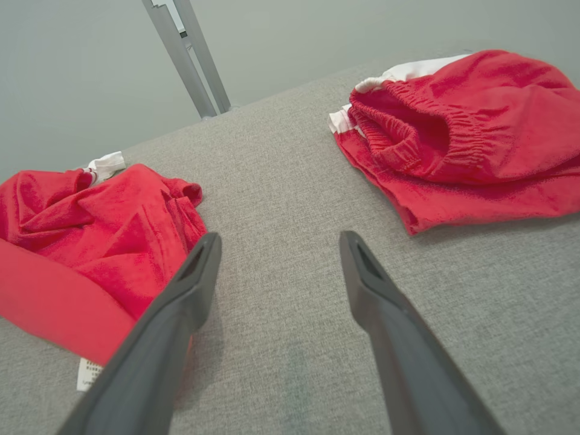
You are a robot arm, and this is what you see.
Prompt: Camera-to-spot at pixel (469,201) range? Answer in millimeters. A rough figure will do.
Response: 174 mm

Prompt: Can you measure the spot at pixel (251,388) to the spot at pixel (274,254)? Answer in millimeters. A rough figure will do.
Response: 80 mm

Prompt: The spot at pixel (110,112) and the spot at pixel (371,135): which is further from the camera?
Response: the spot at pixel (110,112)

Prompt: From where the camera stands, is the spot at pixel (251,388) or the spot at pixel (136,360) closer?
Response: the spot at pixel (136,360)

